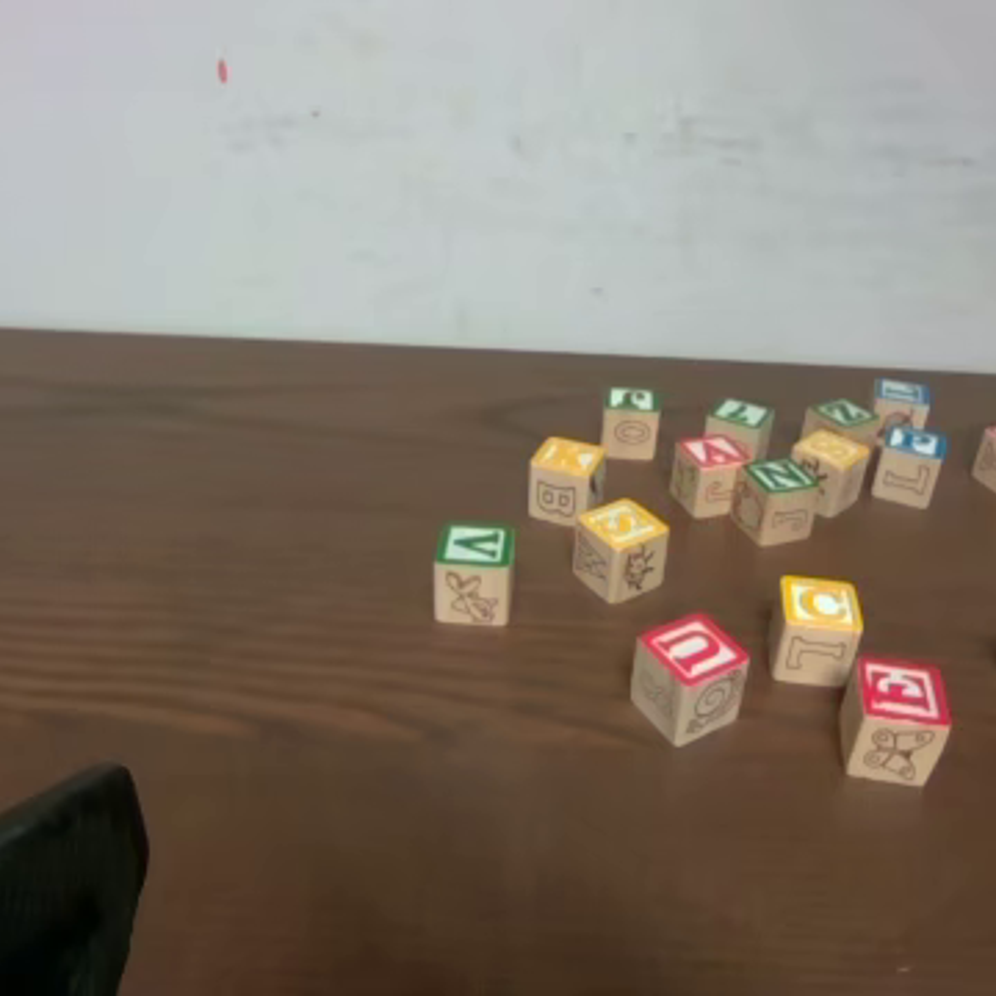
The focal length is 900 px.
After going 5 in forward, am I still short of the yellow block seen at [820, 604]?
[A] Yes
[B] No
-> [A]
Exercise: find the lateral displacement from the fingertips to the green block seen at [474, 543].
[A] left 1.6 in
[B] right 1.6 in
-> [A]
Is the yellow block seen at [820, 604] to the gripper's left or to its right?
[A] right
[B] left
-> [A]
How far does the hand have to reach forward to get level with the green block seen at [474, 543]?
[A] 10.0 in
[B] 40.1 in
[C] 20.0 in
-> [A]
